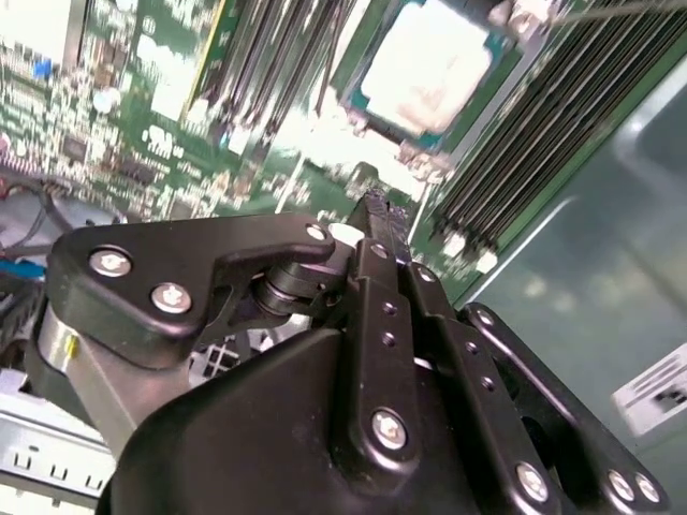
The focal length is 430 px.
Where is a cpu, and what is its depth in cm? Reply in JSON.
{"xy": [428, 63], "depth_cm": 17.4}
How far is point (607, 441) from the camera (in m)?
0.090
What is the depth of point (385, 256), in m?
0.122
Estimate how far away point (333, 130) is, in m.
0.196
